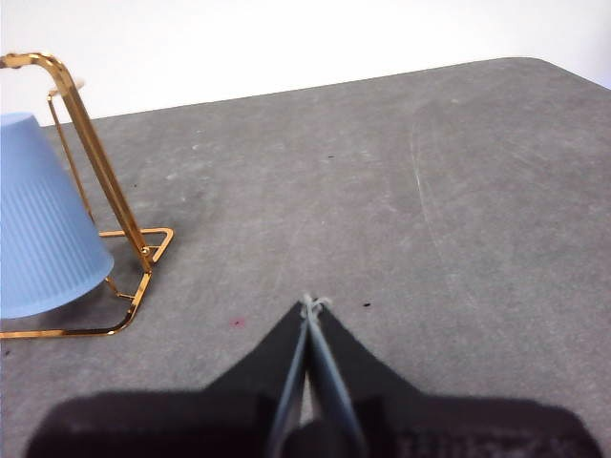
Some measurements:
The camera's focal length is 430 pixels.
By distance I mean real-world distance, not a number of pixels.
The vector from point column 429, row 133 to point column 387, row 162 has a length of 0.088 m.
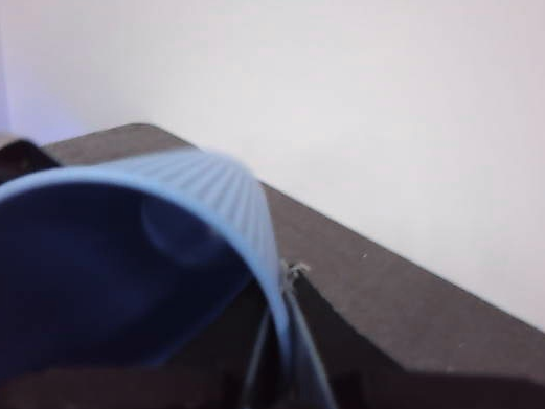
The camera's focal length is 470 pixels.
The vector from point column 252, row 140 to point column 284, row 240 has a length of 0.265 m.
